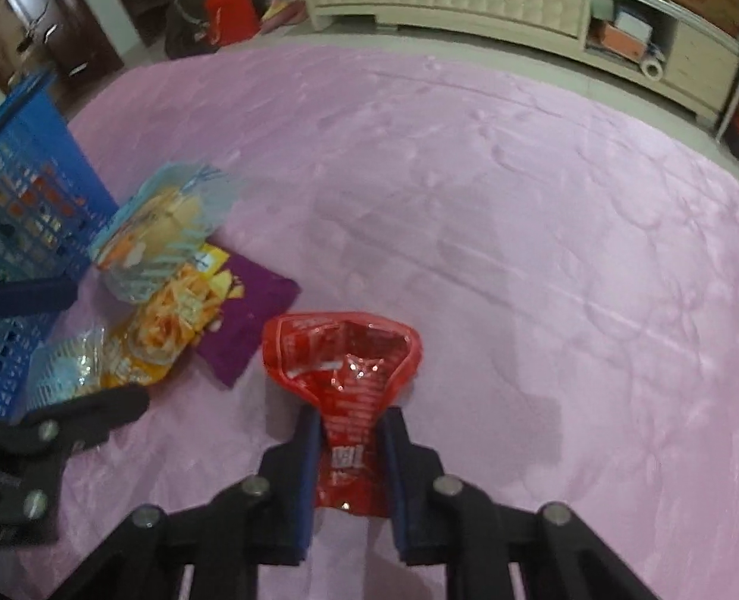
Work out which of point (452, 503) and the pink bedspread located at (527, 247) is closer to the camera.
point (452, 503)

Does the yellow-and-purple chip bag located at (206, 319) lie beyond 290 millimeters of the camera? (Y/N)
N

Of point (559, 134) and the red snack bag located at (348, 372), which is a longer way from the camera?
point (559, 134)

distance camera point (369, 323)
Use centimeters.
11.8

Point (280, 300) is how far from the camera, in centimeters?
16.1

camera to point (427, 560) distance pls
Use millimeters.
62

